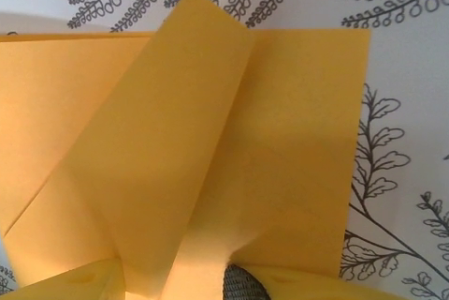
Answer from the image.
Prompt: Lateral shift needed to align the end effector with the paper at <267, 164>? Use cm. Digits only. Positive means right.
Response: +1.6

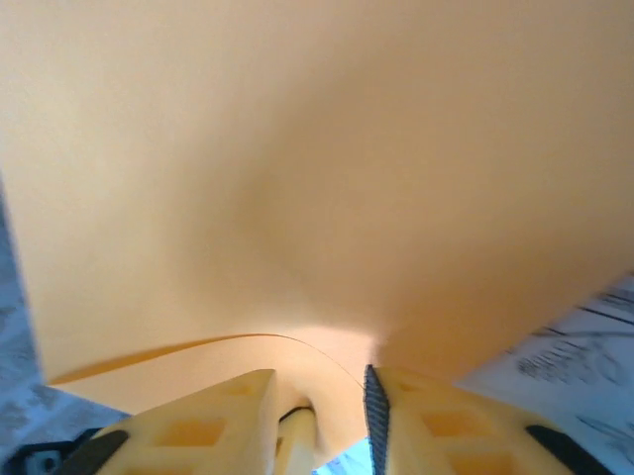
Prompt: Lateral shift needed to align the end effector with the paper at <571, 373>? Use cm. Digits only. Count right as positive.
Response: +4.1

